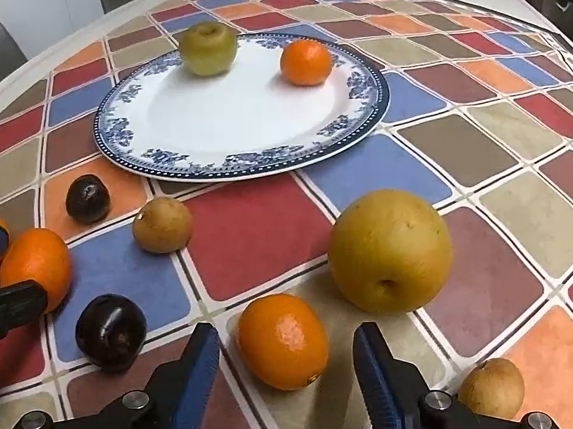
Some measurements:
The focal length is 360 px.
Jaw opening for the small orange @ 281,337?
(a) 29 mm
(b) 87 mm
(c) 60 mm
(d) 41 mm
(a)

which of the smaller orange @ 38,255 and the green apple @ 210,44 does the camera see from farther away
(a) the smaller orange
(b) the green apple
(b)

Which of the small orange @ 281,337 and the blue-and-white plate @ 168,123 is at the front, depth-wise?
(a) the small orange
(b) the blue-and-white plate
(a)

